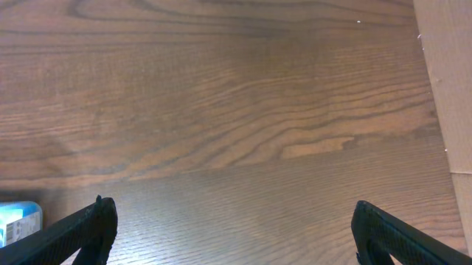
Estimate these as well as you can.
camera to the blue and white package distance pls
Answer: 277 mm
